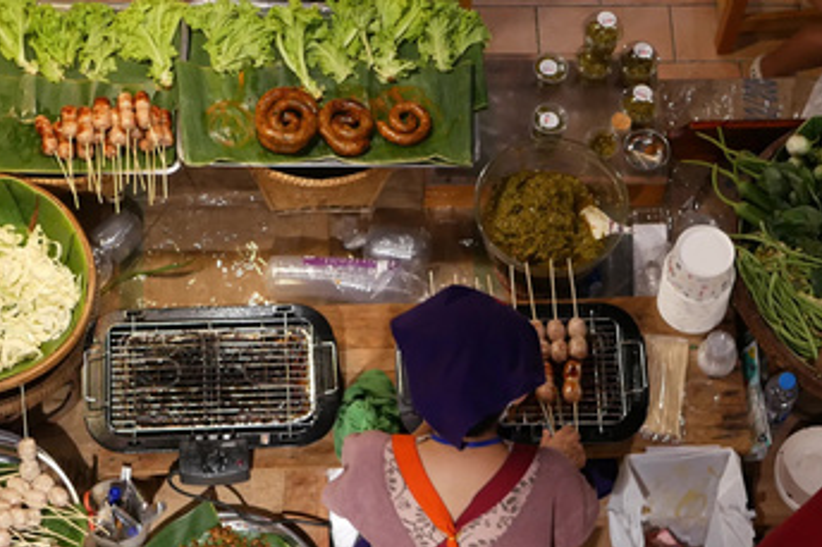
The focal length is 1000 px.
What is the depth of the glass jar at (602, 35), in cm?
377.7
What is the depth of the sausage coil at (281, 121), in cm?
340.2
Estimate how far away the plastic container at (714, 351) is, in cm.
337.5
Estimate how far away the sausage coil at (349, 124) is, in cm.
341.6
